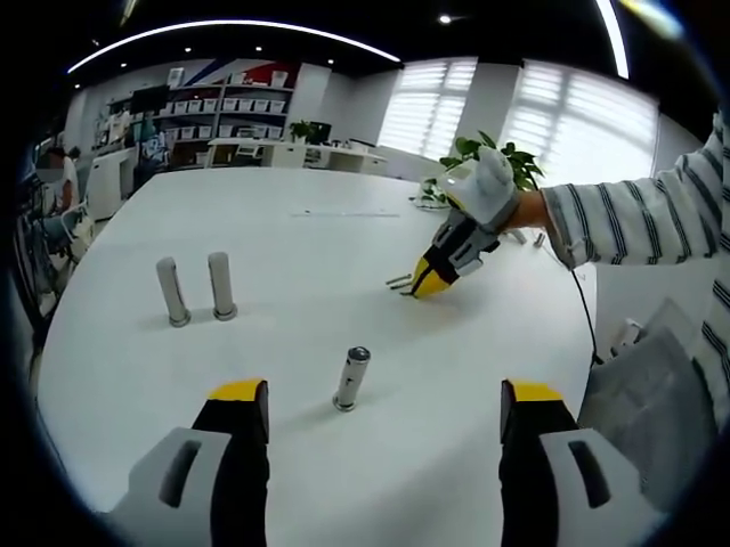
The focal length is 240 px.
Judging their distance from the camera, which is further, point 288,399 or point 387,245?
point 387,245

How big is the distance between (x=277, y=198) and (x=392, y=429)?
54.4 cm

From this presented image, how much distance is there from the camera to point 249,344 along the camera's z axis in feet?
0.607

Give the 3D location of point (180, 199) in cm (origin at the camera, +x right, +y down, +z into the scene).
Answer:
(-46.7, -18.5, 40.1)

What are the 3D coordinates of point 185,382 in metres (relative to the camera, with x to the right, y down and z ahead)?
(-0.152, 0.081, 0.130)

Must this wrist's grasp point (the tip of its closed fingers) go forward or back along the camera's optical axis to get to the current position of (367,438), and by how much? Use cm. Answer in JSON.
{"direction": "forward", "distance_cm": 3.1}

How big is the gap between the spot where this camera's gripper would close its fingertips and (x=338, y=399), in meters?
0.065

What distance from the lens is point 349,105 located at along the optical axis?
4.486 m

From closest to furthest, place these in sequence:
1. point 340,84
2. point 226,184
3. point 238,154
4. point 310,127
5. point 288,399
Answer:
point 288,399
point 226,184
point 310,127
point 238,154
point 340,84

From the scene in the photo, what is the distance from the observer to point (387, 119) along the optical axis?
364.2 cm

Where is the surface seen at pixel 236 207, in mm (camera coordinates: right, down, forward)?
(-299, -148, 426)

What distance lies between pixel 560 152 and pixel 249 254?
2.716 m

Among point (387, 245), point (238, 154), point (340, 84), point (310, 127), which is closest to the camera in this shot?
point (387, 245)

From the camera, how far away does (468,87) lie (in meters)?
2.324

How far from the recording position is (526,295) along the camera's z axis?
0.432 m

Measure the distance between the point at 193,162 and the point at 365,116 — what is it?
139.09 inches

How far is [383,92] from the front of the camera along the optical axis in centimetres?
361.3

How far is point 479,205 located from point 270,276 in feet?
0.818

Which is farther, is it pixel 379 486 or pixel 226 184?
pixel 226 184

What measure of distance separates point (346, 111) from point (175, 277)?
593.6 centimetres

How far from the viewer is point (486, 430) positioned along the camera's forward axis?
0.168 meters

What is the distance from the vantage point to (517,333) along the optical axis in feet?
1.012

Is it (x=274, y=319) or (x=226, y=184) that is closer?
(x=274, y=319)

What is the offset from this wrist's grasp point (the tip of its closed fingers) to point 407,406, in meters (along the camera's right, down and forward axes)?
(0.019, 0.046, 0.063)

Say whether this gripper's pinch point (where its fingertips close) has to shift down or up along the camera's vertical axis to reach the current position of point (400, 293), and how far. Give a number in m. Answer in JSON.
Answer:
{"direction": "up", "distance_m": 0.039}

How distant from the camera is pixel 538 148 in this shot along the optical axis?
1850mm

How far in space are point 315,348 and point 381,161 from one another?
3.396m
